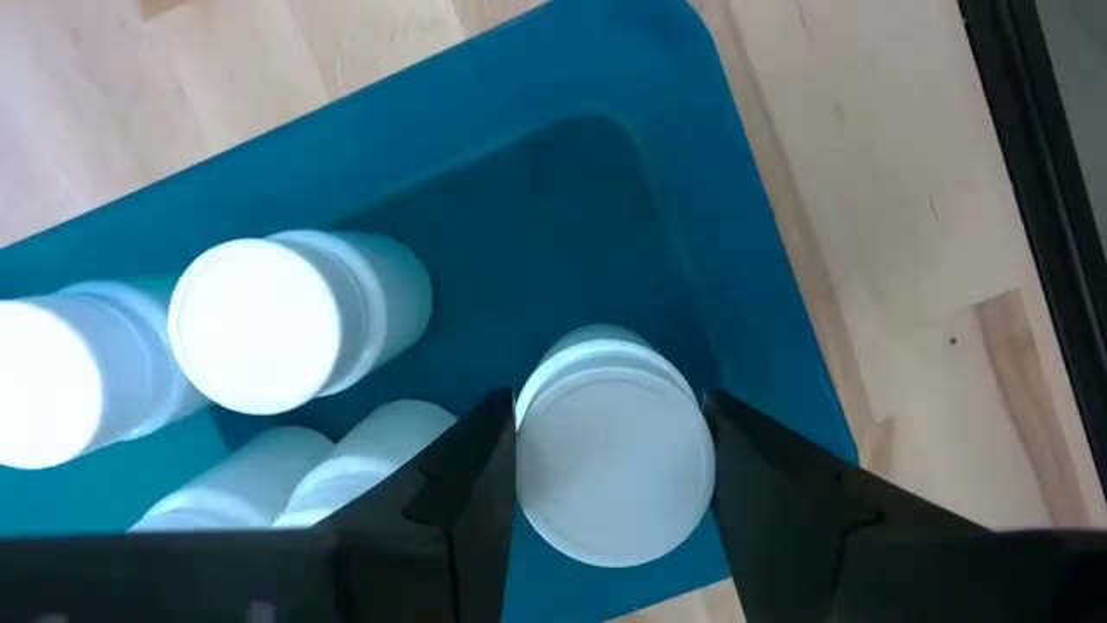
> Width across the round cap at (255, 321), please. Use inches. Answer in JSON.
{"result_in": 1.3}
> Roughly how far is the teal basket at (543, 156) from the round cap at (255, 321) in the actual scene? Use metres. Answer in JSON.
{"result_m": 0.099}
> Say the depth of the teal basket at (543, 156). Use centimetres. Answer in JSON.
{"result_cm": 17.4}
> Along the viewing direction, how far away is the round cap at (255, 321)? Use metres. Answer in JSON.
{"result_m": 0.110}
